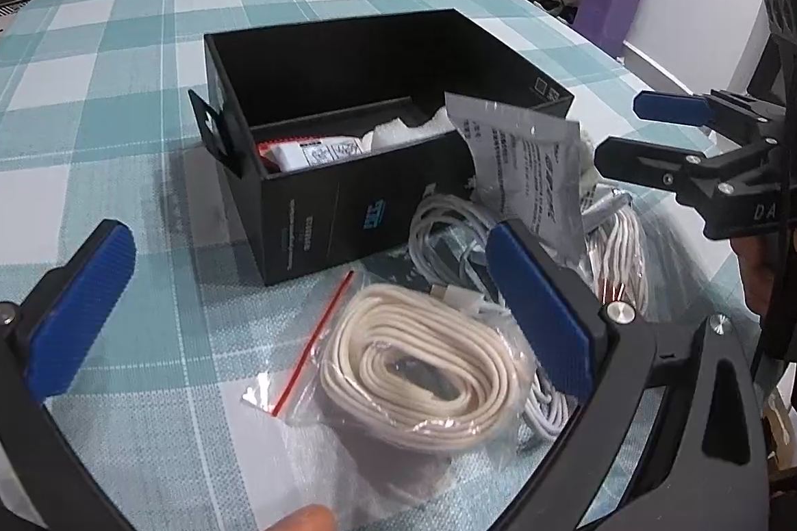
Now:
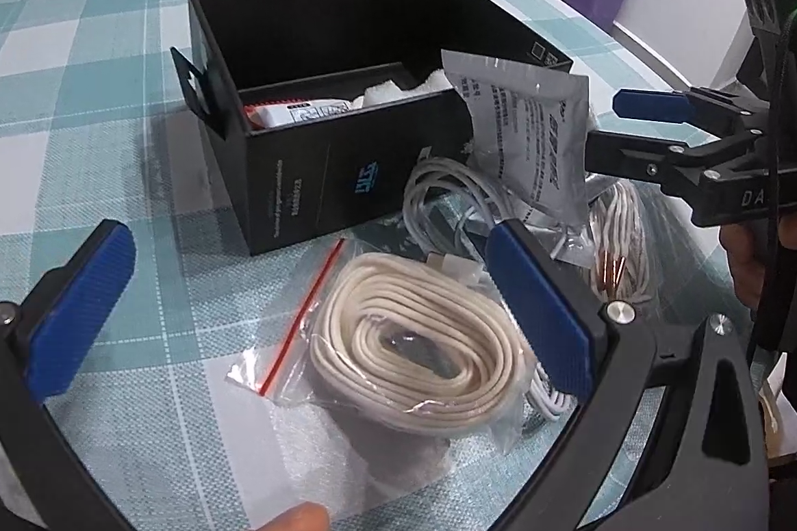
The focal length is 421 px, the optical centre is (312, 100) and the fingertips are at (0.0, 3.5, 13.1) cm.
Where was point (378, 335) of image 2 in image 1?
[383, 361]
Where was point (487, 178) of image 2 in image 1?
[488, 213]
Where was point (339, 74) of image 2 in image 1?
[349, 110]
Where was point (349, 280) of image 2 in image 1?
[357, 310]
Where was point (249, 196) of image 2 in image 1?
[263, 232]
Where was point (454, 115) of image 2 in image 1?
[457, 154]
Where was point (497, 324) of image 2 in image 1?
[494, 351]
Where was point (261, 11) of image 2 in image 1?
[274, 53]
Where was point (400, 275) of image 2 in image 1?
[405, 305]
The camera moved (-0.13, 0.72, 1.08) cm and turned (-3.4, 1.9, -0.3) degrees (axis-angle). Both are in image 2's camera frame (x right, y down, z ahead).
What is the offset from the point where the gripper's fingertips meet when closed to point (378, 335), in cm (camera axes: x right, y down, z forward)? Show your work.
Same point in image 1: (383, 361)
Lens distortion: too large to triangulate
Depth by eye: about 12.1 cm
Right of the camera: about 2.2 cm
Down from the camera: about 7.7 cm
Offset = (right, down, depth) - fingertips = (2.2, 7.7, 12.1) - (0.0, 3.5, 13.1) = (2.2, 4.2, -1.0) cm
Between the fingers? no
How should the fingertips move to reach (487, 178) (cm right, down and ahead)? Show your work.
Same point in image 1: (488, 213)
Lens distortion: too large to triangulate
Depth by eye: about 16.6 cm
Right of the camera: about 7.4 cm
Down from the camera: about 3.3 cm
Offset = (right, down, depth) - fingertips = (7.4, 3.3, 16.6) - (0.0, 3.5, 13.1) = (7.4, -0.2, 3.5) cm
Between the fingers? no
